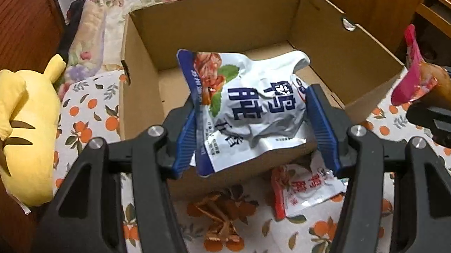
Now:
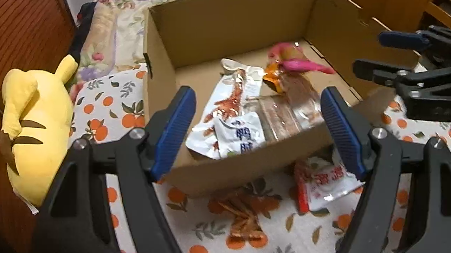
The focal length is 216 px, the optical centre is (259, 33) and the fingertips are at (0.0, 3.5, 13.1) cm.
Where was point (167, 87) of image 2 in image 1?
[150, 90]
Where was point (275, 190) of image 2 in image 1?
[251, 196]
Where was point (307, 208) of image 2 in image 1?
[284, 214]
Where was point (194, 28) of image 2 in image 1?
[176, 32]
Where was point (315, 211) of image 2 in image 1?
[291, 218]
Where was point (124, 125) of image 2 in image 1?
[107, 127]
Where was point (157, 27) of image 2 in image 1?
[138, 31]
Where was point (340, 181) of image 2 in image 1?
[317, 189]
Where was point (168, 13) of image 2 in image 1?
[150, 17]
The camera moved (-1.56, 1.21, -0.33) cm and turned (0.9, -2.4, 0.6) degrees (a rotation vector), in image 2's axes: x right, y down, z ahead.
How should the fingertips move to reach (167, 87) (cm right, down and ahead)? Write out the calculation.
In image 1: (150, 90)
Lens distortion: too large to triangulate
Estimated depth ≈ 25.4 cm
Right of the camera ≈ -11.7 cm
Down from the camera ≈ 7.0 cm
From the fingertips = (right, down, depth) − fingertips = (-11.7, 7.0, 25.4) − (0.0, 3.5, 13.1) = (-11.7, 3.5, 12.3) cm
Between the fingers? no
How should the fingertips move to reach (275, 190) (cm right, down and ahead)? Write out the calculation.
In image 1: (251, 196)
Lens distortion: too large to triangulate
Estimated depth ≈ 20.2 cm
Right of the camera ≈ 1.8 cm
Down from the camera ≈ 18.3 cm
From the fingertips = (right, down, depth) − fingertips = (1.8, 18.3, 20.2) − (0.0, 3.5, 13.1) = (1.8, 14.8, 7.1) cm
Between the fingers? no
